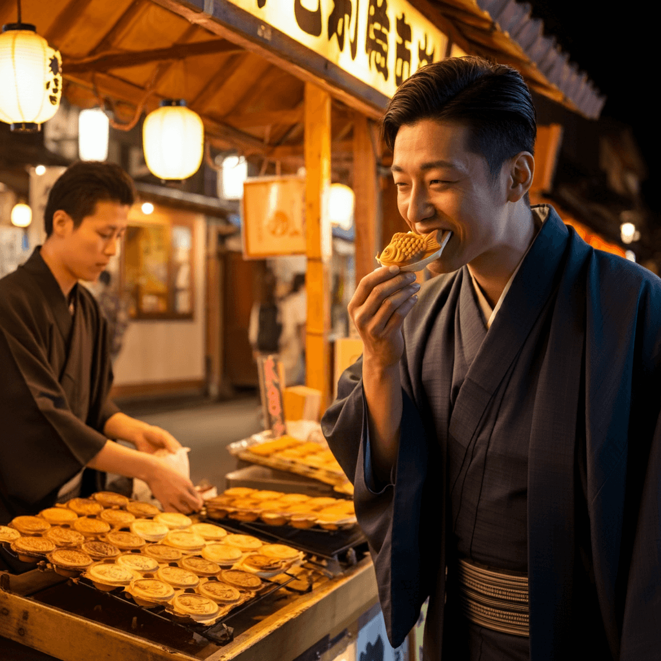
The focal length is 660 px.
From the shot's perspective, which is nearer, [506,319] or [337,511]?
[506,319]

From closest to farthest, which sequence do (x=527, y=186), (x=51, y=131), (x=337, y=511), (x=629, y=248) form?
(x=527, y=186) < (x=337, y=511) < (x=51, y=131) < (x=629, y=248)

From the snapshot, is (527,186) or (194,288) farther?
(194,288)

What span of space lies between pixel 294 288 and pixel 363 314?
10.8 metres

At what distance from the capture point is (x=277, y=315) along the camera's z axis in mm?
11977

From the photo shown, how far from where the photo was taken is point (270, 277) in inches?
598

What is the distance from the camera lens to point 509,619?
1896mm

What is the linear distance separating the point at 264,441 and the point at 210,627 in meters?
2.43

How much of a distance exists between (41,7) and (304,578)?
4321mm

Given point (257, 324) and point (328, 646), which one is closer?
point (328, 646)

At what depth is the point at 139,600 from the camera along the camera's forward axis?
2.08 m

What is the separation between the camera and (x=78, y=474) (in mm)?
3438

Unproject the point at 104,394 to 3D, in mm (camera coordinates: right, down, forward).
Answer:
(-1304, 367, 3799)

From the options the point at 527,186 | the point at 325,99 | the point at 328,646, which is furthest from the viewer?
the point at 325,99

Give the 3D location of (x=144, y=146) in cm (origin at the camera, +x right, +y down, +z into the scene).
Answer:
(-149, -148, 529)

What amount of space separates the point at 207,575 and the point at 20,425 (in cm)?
120

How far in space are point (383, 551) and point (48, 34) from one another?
15.6 ft

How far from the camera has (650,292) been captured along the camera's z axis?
1.78 meters

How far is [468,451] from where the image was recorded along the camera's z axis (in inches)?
77.0

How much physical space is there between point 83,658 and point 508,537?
1359 millimetres

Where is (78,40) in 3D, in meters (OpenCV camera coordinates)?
(-1.97, -2.27, 5.14)

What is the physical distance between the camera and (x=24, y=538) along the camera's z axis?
236cm

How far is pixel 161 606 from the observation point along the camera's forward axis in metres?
2.08
